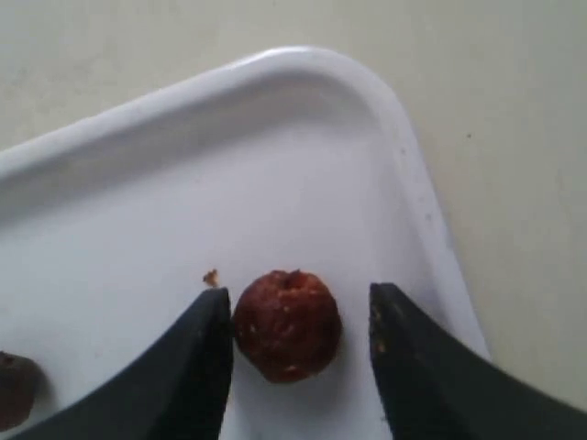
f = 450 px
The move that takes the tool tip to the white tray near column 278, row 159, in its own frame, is 0.6 centimetres to the left, 3.8 centimetres up and 2.2 centimetres forward.
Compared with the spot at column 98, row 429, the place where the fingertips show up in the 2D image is higher.
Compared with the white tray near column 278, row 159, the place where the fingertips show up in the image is lower.
